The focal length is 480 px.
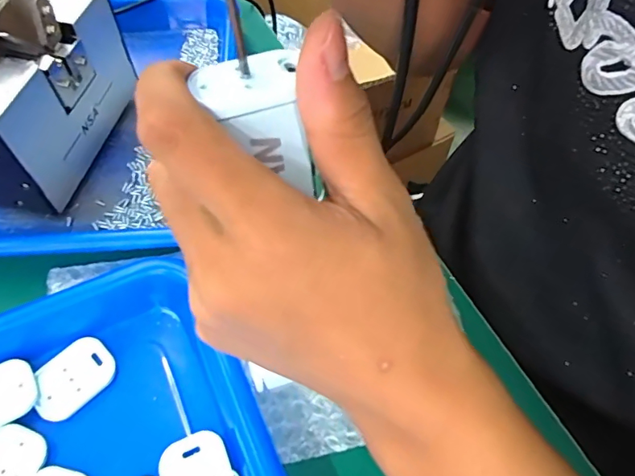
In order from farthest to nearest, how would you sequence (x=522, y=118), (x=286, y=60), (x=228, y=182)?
(x=522, y=118) > (x=286, y=60) > (x=228, y=182)

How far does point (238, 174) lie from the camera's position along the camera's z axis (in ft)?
0.41

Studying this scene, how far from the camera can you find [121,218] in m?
0.28

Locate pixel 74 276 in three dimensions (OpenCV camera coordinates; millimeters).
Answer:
(-139, 22, 265)

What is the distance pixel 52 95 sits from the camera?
0.828 feet

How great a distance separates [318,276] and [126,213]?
0.19 metres

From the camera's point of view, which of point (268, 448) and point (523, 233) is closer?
point (268, 448)

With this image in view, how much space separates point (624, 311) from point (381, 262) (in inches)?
4.97

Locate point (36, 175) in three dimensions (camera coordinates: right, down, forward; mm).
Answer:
(-154, -34, 253)

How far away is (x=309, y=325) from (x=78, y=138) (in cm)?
21.9

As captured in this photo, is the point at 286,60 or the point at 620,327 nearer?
the point at 286,60

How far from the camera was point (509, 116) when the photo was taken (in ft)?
0.89

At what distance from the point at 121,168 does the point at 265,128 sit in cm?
19.8

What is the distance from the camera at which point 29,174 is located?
0.815 feet

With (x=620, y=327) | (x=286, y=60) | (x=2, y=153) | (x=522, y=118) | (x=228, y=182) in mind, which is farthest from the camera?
(x=522, y=118)

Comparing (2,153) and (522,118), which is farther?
(522,118)

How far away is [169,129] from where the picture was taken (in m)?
0.12

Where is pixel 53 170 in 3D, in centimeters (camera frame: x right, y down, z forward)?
(-15.2, -3.9, 26.7)

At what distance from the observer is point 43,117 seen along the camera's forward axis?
250mm

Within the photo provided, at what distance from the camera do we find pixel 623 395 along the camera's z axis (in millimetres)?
209

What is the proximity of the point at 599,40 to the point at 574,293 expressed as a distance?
0.11m

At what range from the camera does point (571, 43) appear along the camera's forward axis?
19.6 cm

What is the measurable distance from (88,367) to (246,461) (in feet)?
0.31
